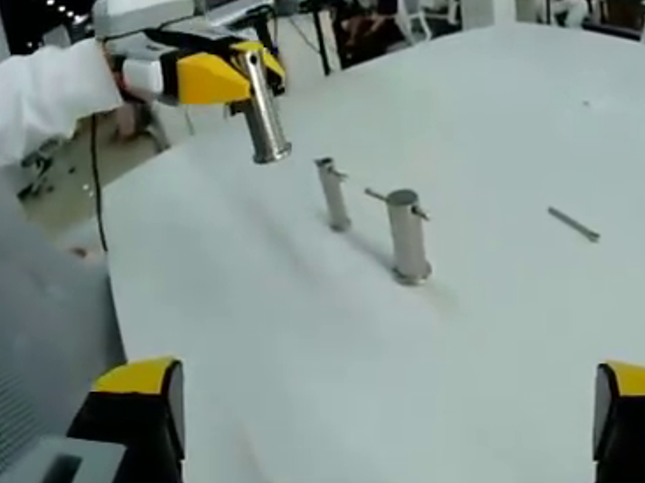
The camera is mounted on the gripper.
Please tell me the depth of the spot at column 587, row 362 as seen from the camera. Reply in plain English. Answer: From where the picture was taken, the spot at column 587, row 362 is about 0.161 m away.
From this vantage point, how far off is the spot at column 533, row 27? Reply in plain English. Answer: Seen from the camera, the spot at column 533, row 27 lies at a depth of 0.800 m.
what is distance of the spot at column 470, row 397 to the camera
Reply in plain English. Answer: In this image, the depth of the spot at column 470, row 397 is roughly 0.173 m.
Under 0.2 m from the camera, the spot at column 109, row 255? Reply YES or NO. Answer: NO.
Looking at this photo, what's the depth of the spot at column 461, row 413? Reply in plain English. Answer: The estimated depth of the spot at column 461, row 413 from the camera is 0.168 m.
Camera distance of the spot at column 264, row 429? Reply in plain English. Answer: Relative to the camera, the spot at column 264, row 429 sits at a depth of 0.190 m.
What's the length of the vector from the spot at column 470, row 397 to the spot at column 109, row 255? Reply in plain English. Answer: Straight-line distance, the spot at column 470, row 397 to the spot at column 109, row 255: 0.378 m.
